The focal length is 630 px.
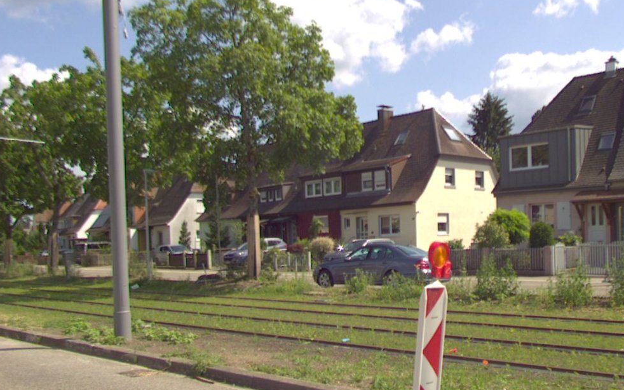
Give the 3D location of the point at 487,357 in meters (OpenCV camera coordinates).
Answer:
(2.49, 2.24, 8.67)

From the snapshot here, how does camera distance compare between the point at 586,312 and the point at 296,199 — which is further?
the point at 296,199

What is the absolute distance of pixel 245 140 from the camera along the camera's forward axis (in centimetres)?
2409

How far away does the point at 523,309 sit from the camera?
14.0 metres

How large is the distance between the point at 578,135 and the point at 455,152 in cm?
1028

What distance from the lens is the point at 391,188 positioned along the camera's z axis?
37.4 metres

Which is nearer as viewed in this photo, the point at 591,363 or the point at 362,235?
the point at 591,363

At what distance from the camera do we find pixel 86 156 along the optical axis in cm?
3265

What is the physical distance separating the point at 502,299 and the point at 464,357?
648 cm

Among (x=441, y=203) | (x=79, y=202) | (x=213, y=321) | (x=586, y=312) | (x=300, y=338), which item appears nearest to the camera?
(x=300, y=338)

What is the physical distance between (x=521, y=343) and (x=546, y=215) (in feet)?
69.8

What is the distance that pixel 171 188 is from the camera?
32672mm

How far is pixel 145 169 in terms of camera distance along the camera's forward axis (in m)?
30.8

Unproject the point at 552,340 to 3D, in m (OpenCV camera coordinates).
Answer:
(3.96, 2.31, 9.98)

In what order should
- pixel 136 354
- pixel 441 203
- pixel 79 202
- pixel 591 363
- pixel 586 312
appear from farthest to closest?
pixel 79 202, pixel 441 203, pixel 586 312, pixel 136 354, pixel 591 363

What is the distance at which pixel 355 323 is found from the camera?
13.3m

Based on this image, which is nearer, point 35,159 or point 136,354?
point 136,354

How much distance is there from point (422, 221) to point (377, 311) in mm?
19963

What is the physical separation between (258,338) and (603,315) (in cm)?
700

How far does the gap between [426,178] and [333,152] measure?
1608 cm

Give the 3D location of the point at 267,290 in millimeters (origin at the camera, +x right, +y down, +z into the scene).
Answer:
(-1532, 3249, 22181)

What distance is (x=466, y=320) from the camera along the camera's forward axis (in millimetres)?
13276

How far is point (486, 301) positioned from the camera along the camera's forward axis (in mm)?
14893
